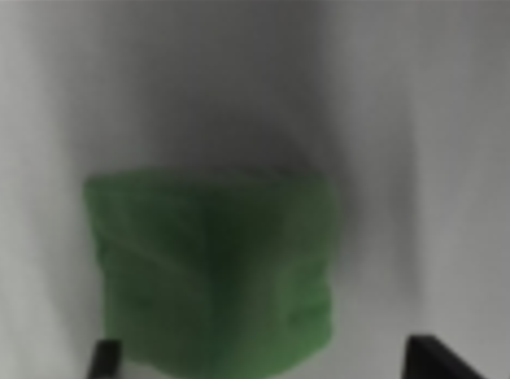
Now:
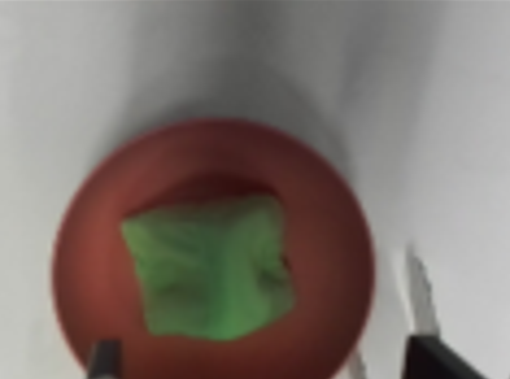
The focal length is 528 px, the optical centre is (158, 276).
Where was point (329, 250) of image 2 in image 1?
out of view
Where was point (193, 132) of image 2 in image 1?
out of view
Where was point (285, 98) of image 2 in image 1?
out of view
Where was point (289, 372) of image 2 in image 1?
out of view
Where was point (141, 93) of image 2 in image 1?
out of view
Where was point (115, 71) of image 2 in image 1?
out of view
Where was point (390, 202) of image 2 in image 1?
out of view
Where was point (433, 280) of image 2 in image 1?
out of view
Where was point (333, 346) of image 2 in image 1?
out of view
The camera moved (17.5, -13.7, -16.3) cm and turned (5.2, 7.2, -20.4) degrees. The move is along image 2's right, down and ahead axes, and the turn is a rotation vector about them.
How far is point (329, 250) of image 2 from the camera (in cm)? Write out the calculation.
Same point in image 1: out of view, so can't triangulate
Depth by eye ≈ 31.6 cm
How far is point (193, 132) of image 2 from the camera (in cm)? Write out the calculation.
Same point in image 1: out of view, so can't triangulate
Depth by eye ≈ 28.3 cm
